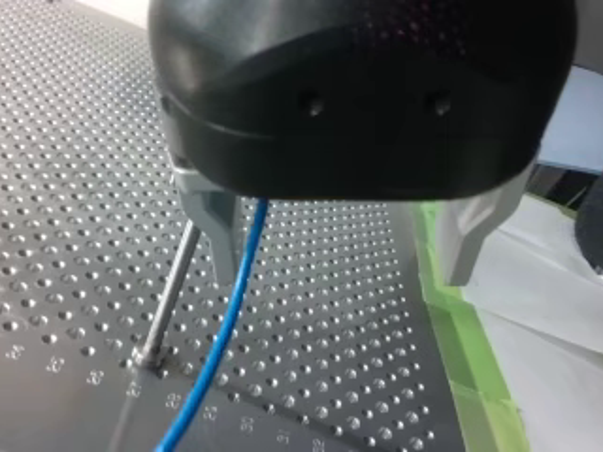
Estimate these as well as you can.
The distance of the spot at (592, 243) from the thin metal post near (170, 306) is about 27.5 inches.
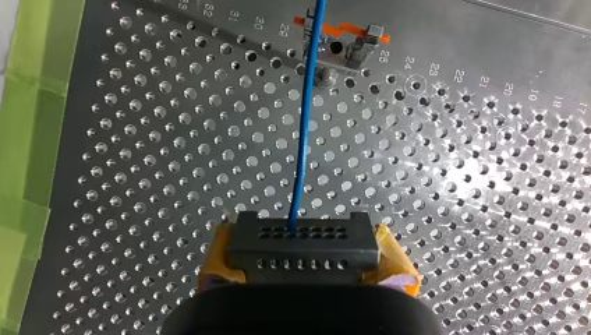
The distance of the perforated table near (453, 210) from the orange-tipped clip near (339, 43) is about 7.6 inches.
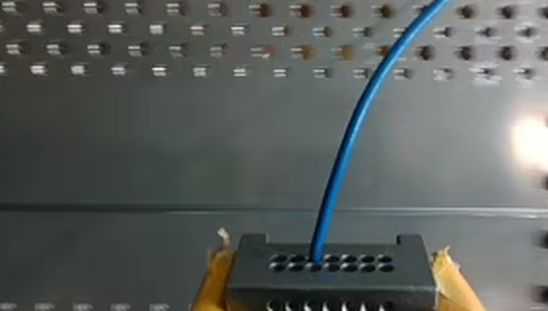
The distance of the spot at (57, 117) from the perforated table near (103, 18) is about 2.1 inches.
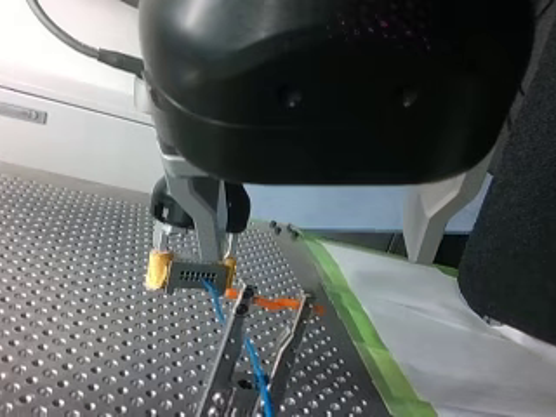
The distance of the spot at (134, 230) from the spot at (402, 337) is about 13.9 inches.
